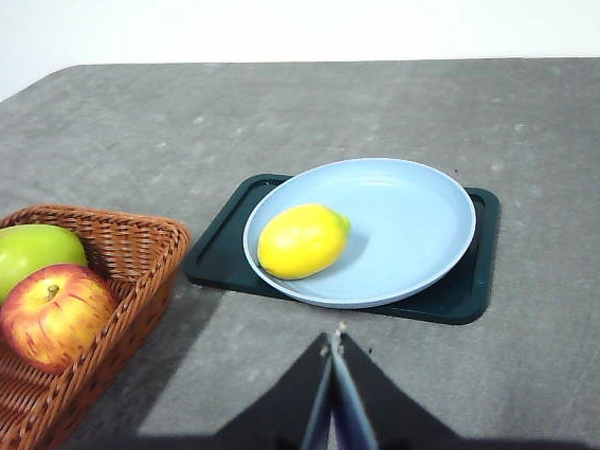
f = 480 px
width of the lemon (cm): 7
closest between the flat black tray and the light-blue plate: flat black tray
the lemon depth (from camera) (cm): 37
